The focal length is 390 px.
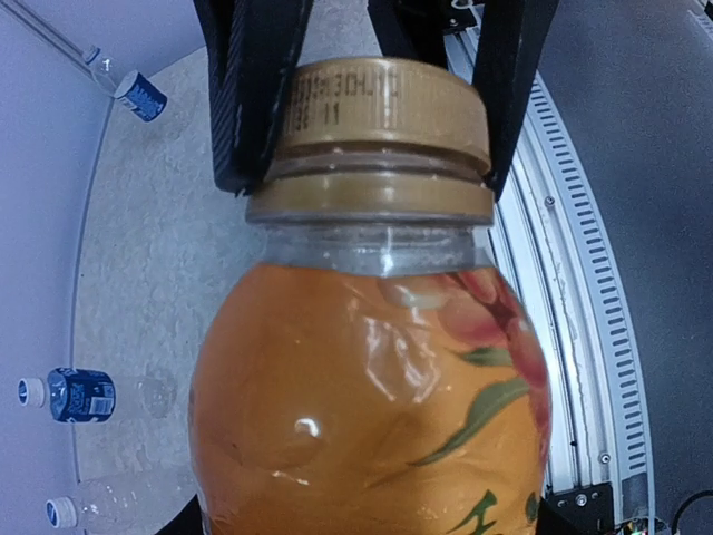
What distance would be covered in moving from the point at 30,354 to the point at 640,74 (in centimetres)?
105.0

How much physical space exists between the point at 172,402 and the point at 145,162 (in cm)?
43.3

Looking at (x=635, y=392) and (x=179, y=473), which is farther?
(x=179, y=473)

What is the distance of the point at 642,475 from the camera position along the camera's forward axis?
282mm

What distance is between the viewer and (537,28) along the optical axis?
2.78 inches

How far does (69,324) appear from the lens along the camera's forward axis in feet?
2.005

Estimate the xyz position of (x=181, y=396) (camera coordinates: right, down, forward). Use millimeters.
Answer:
(-236, 171, 472)

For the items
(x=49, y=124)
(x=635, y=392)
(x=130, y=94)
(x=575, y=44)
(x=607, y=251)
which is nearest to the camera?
(x=635, y=392)

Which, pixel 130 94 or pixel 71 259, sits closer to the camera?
pixel 130 94

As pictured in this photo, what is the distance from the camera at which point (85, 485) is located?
291 millimetres

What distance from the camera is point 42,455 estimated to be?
1.559 feet

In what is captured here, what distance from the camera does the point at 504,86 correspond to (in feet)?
0.250

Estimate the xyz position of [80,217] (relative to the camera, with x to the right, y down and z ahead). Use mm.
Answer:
(-584, -106, 684)

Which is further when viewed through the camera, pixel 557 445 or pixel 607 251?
pixel 607 251

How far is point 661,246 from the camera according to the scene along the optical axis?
1.101ft

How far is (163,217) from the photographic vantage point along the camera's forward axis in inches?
22.51

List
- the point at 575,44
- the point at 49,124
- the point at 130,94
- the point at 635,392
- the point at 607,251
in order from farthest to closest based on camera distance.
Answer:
the point at 49,124
the point at 130,94
the point at 575,44
the point at 607,251
the point at 635,392

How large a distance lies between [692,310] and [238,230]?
21.99 inches

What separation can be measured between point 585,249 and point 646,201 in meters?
0.101

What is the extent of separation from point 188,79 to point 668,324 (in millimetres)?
862

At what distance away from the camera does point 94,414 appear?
14.02 inches

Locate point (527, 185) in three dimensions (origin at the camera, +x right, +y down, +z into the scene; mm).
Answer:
(188, -92, 402)

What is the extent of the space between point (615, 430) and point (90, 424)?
0.735m
